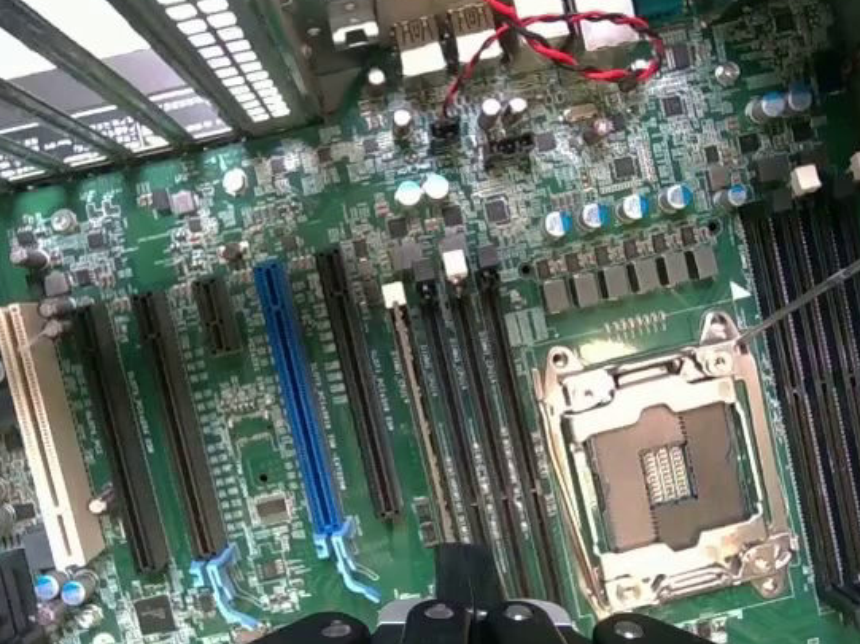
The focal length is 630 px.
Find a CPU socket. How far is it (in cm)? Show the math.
Position in the image: (662, 446)
Opposite edges: (643, 359), (693, 594)
Apparent size = √((693 - 643)² + (594 - 359)²) = 240 px
Physical size ≈ 8.3 cm
Distance = focal length × physical size / apparent size = 630 × 8.3 / 240 = 21.8 cm
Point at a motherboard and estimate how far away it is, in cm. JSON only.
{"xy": [286, 363], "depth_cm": 20.3}
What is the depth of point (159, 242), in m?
0.210
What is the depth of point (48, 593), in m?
0.204
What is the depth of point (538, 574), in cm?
21.5
